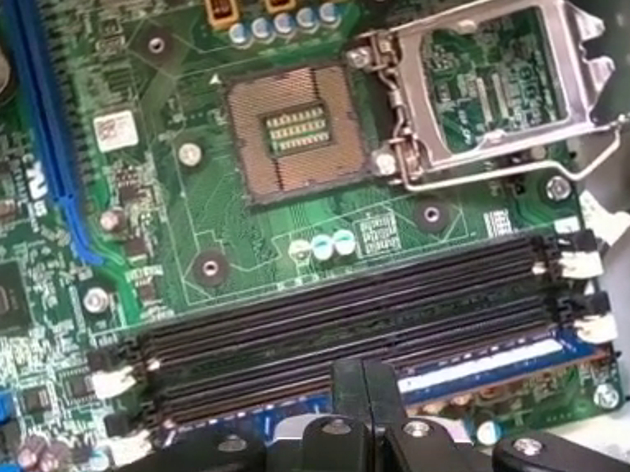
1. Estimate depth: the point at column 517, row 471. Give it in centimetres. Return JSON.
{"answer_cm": 10.6}
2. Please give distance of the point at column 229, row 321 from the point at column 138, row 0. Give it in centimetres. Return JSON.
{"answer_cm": 10.9}
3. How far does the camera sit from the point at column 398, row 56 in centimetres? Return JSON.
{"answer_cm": 20.5}
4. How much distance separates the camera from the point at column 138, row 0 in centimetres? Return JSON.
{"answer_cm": 20.7}
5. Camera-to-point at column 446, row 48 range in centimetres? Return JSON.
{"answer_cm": 21.1}
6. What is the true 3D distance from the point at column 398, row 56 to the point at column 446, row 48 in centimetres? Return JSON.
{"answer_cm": 1.8}
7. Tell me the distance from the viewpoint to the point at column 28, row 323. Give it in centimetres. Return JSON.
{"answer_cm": 21.6}
